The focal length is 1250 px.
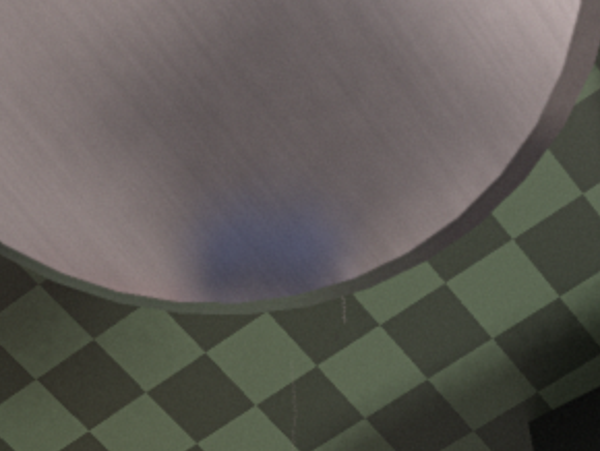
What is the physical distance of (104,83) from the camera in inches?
5.09

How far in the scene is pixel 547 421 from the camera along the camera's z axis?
185mm

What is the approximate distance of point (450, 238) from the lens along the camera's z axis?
0.455ft

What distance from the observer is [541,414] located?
188 mm

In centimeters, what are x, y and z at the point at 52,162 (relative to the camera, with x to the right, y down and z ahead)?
(-2.6, -0.7, 13.4)

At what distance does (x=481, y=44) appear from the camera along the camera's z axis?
0.410 ft

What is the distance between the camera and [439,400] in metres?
0.19

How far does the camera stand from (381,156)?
0.431ft

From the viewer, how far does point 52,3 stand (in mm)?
126

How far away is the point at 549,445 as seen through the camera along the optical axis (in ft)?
0.59
